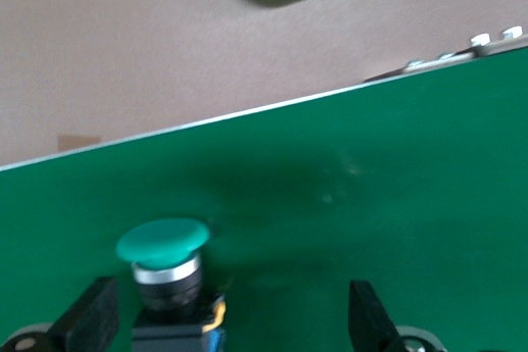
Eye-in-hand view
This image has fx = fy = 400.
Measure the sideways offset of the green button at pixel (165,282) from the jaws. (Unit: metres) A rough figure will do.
left: 0.03
